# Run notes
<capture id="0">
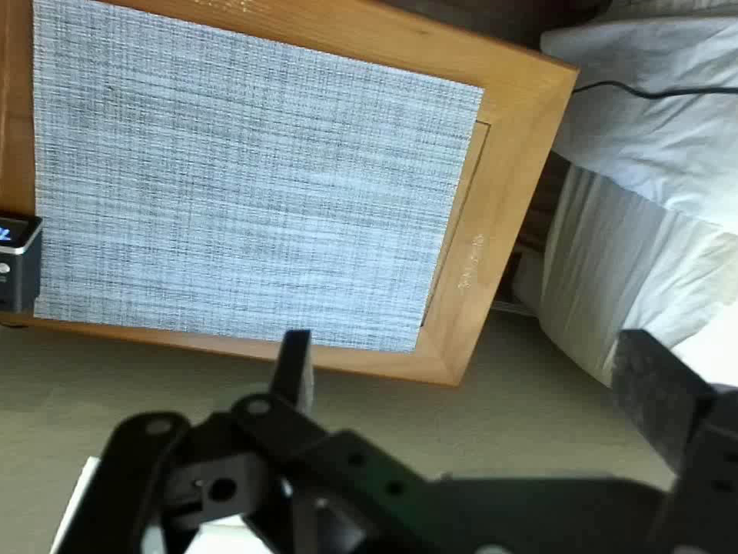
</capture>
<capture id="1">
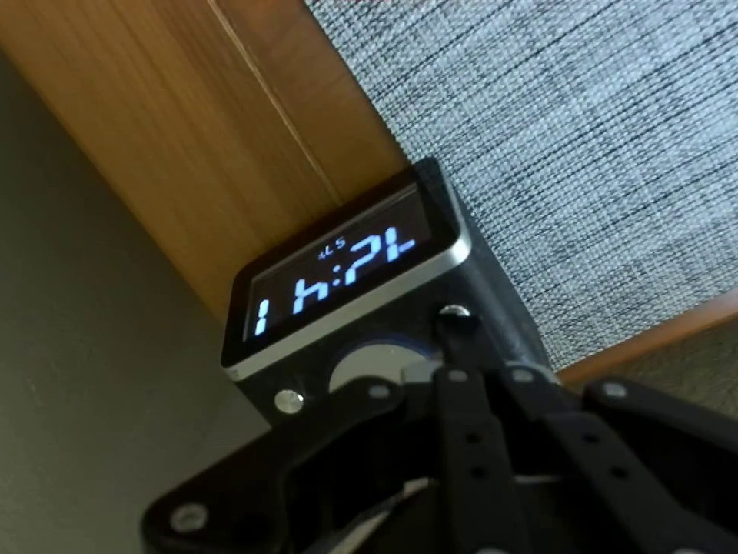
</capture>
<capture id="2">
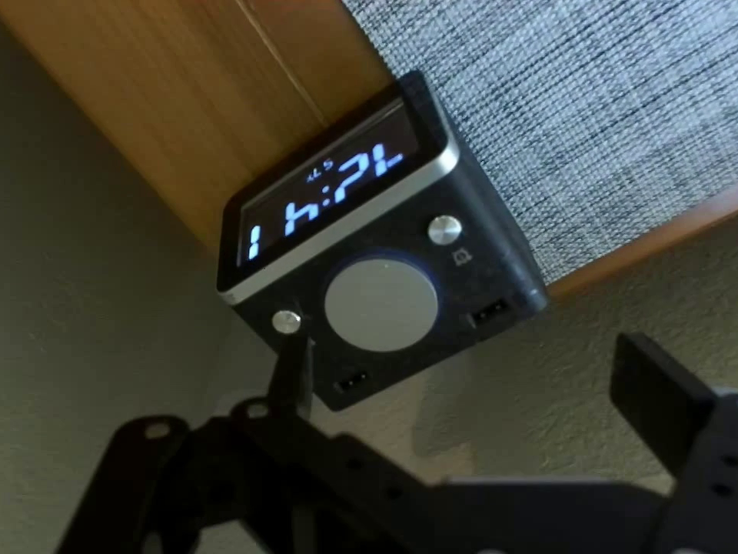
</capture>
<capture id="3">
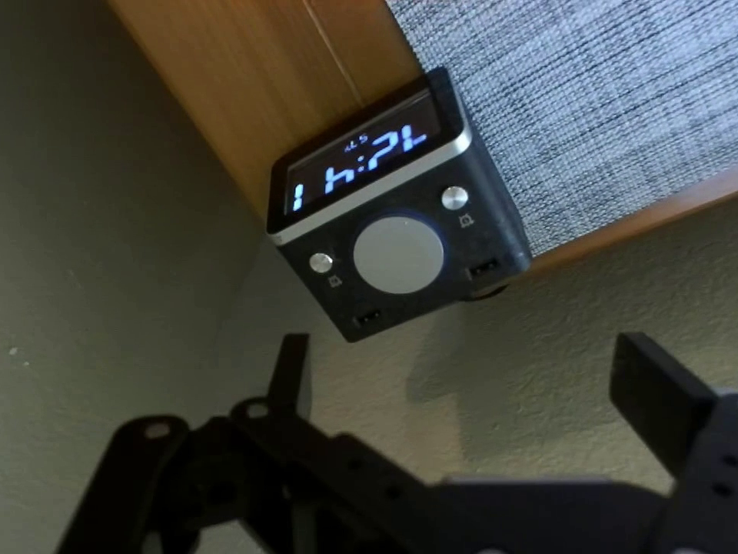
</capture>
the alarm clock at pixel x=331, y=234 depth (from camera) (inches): 10
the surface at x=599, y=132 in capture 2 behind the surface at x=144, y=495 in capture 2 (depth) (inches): 5
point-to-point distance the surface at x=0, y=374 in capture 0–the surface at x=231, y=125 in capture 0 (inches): 16
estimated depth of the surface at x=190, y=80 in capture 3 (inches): 11
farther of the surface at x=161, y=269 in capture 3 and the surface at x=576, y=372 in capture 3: surface at x=161, y=269 in capture 3
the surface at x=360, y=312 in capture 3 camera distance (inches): 11
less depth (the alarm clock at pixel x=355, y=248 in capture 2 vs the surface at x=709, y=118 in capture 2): alarm clock at pixel x=355, y=248 in capture 2
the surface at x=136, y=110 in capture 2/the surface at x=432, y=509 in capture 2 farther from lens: surface at x=136, y=110 in capture 2
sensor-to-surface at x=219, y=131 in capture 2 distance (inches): 9
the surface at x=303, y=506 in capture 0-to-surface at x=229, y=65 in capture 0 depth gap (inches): 18
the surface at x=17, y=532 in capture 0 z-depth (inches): 20
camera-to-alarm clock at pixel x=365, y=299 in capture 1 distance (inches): 7
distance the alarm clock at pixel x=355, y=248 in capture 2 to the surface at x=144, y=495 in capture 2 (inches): 5
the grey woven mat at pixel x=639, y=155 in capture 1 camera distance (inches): 9
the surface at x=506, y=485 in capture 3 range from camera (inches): 4
